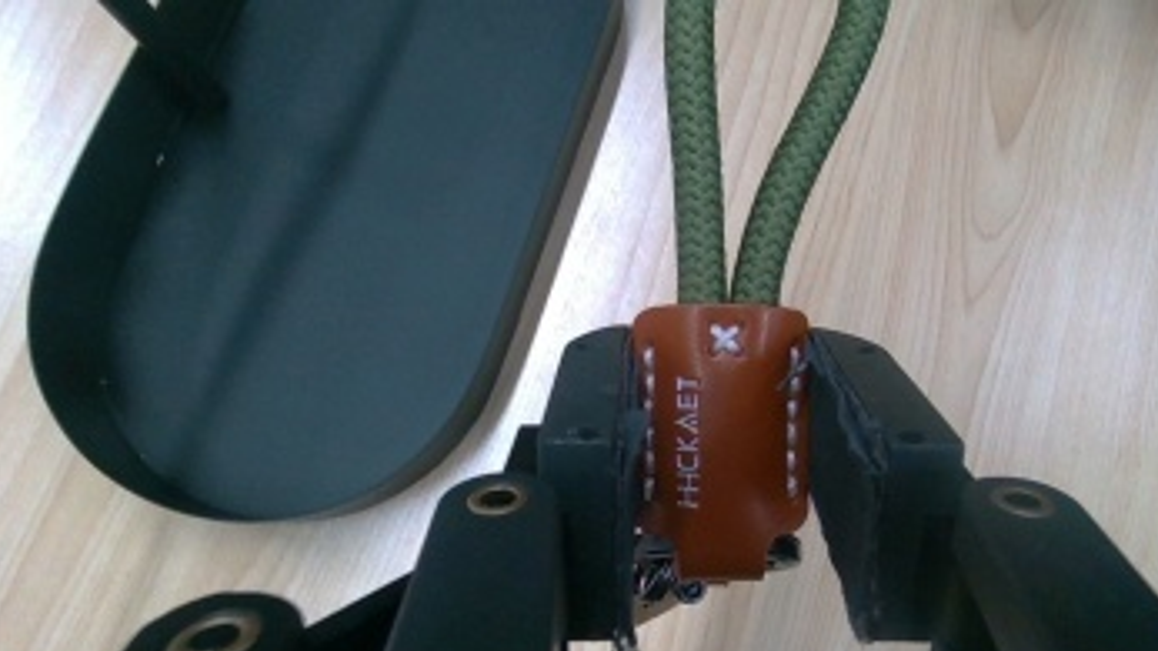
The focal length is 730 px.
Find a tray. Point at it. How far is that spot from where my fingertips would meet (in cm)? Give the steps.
Where the fingertips would meet: at (706, 369), depth: about 10.8 cm
Tray: at (302, 285), depth: about 27.3 cm
Forward = object depth - fingertip depth = 27.3 - 10.8 = 16.5 cm
Right of the fingertips: about -14.6 cm
Down from the fingertips: about -3.9 cm
Total distance = sqrt(forward^2 + right^2 + down^2) = sqrt(16.5^2 + (-14.6)^2 + (-3.9)^2) = 22.4 cm
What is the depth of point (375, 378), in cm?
26.8
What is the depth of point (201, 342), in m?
0.267
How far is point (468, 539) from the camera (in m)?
0.068
